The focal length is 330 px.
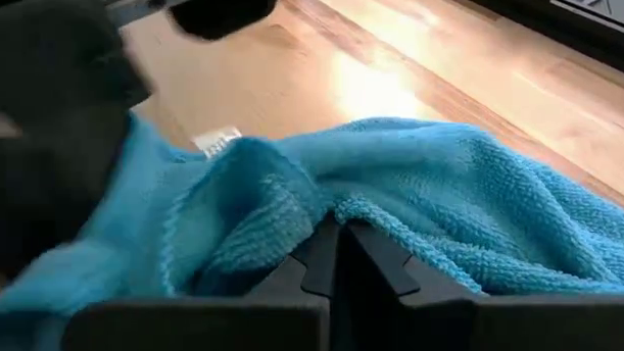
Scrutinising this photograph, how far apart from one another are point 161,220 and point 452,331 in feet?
0.24

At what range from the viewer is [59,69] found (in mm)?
73

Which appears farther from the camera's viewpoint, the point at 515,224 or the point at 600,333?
the point at 515,224

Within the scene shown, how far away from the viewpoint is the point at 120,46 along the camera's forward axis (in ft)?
0.25

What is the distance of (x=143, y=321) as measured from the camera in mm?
34

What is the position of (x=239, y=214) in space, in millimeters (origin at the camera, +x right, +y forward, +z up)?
(-21, 96, -11)

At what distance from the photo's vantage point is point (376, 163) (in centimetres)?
10.6

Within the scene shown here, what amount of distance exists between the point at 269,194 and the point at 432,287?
49 mm

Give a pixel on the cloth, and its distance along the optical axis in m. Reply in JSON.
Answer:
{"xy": [480, 227], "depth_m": 0.101}

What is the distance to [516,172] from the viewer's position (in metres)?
0.11

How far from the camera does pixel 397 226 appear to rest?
94mm

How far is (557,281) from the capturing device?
89mm

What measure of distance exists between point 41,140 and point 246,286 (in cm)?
5.8

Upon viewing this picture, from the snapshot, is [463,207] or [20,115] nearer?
[20,115]

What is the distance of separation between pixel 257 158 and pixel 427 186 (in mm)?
55

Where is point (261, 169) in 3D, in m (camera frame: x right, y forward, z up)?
(-0.015, 0.097, 0.002)

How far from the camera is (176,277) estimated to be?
0.272 ft

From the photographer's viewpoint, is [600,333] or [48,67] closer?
[600,333]
